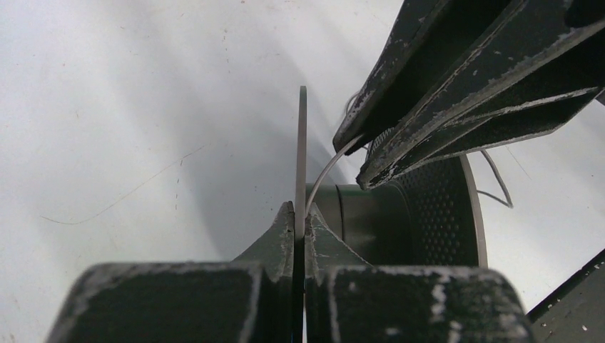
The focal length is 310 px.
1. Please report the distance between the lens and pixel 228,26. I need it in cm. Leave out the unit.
37.0
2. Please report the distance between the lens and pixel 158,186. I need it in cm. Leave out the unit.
31.0
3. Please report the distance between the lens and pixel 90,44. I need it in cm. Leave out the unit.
35.5
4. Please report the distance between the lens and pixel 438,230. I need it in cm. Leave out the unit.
13.3
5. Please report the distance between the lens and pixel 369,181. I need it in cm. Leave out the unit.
11.7
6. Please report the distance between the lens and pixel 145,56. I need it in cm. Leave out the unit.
35.3
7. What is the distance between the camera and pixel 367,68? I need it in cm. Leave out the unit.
36.0
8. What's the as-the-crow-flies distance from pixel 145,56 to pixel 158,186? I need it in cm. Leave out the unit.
15.8
